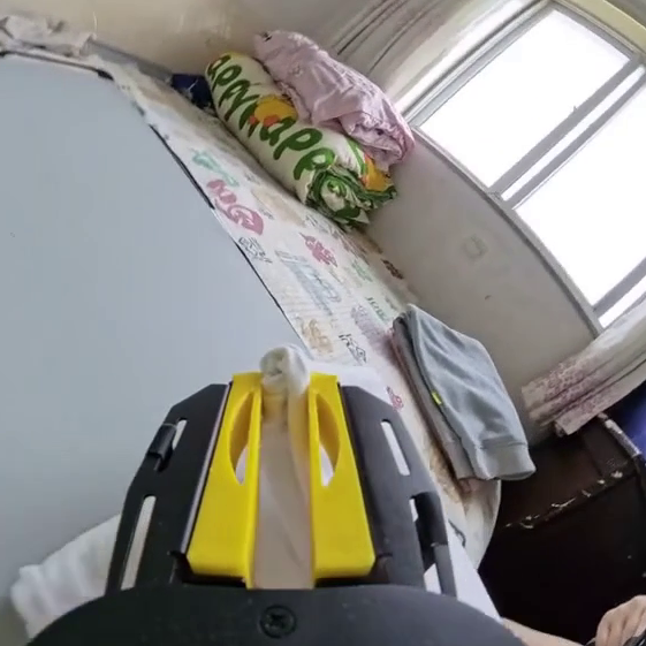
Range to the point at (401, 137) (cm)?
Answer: about 154.2cm
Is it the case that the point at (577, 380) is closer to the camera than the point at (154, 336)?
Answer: nope
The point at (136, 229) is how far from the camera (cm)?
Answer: about 40.6cm
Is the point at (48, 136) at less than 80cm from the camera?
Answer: yep
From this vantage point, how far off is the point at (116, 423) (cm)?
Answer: about 21.9cm
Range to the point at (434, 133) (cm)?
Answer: about 200.5cm
